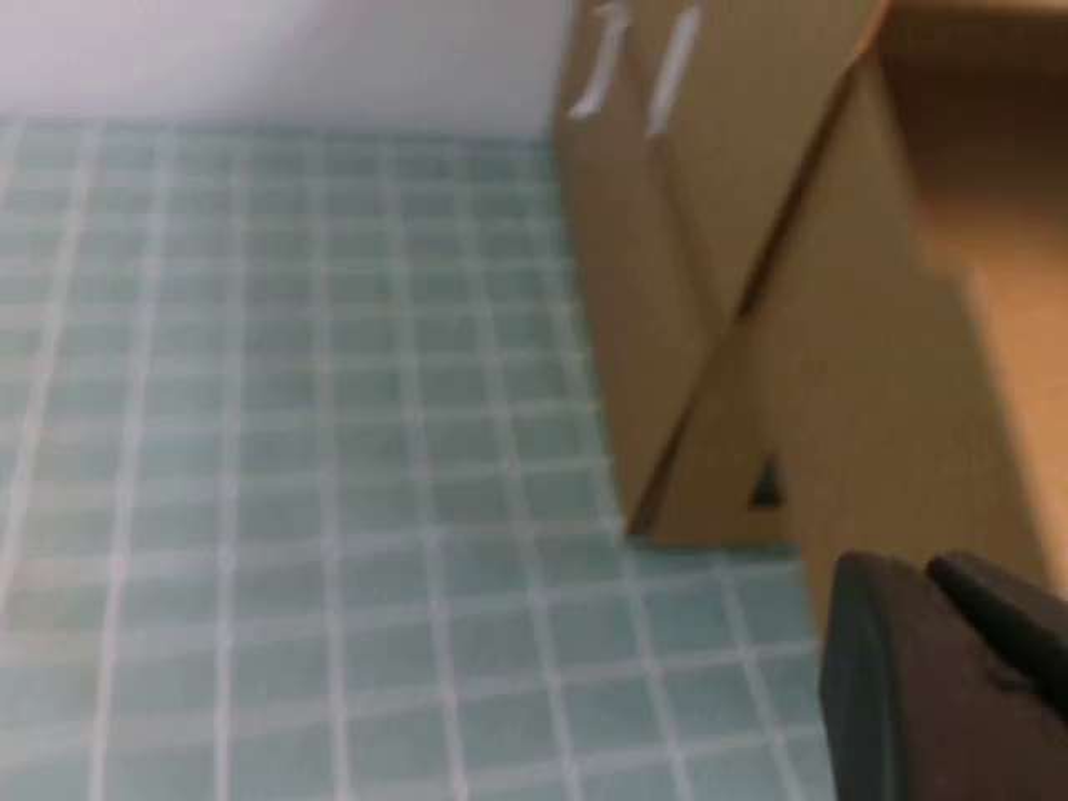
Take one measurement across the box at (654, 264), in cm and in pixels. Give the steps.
True size ≈ 25.3 cm
Edges: (617, 65), (708, 543)
Apparent size = sqrt((708 - 617)^2 + (543 - 65)^2) = 487 px
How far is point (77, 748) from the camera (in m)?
0.409
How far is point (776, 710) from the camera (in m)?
0.460
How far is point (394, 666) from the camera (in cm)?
44.9
